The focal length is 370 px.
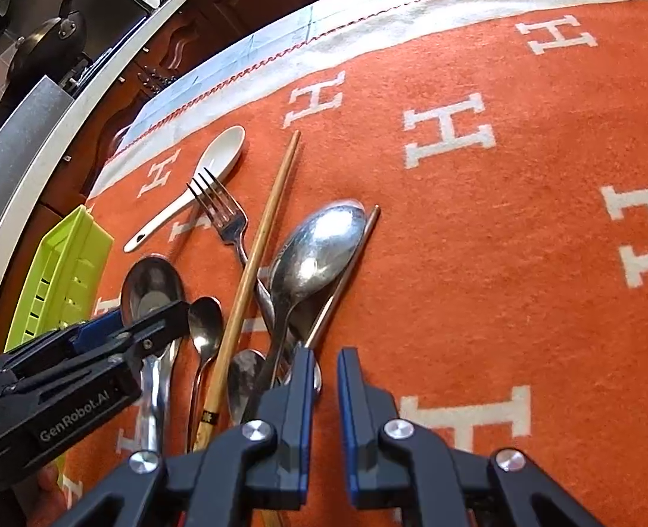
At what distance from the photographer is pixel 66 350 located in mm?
167

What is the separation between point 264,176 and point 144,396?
15.1 cm

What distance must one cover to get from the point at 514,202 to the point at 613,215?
4.3 cm

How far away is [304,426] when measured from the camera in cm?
8.2

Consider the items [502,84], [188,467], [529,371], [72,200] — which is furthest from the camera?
[72,200]

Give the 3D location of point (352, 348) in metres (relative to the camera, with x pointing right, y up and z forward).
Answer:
(0.010, -0.029, 0.120)

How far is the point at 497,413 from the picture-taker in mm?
102

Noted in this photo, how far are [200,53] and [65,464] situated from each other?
39.72 inches

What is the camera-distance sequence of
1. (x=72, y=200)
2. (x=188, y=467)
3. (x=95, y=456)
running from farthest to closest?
(x=72, y=200)
(x=95, y=456)
(x=188, y=467)

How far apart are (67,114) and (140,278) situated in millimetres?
507

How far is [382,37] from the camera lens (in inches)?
9.57

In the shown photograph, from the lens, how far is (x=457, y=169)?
15.4 cm

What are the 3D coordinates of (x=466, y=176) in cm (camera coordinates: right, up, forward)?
(6.3, 3.8, 15.0)

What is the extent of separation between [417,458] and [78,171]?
0.654 m

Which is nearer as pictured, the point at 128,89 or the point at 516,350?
the point at 516,350

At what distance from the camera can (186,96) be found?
1.331 feet

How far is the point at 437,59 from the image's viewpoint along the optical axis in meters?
0.199

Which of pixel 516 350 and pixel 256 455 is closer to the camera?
pixel 256 455

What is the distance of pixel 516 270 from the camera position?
12.1 cm

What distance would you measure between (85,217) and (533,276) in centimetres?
33.5

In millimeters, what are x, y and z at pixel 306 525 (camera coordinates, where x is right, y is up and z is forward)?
(-7, -98, 111)

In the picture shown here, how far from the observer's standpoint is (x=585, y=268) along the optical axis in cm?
10.6
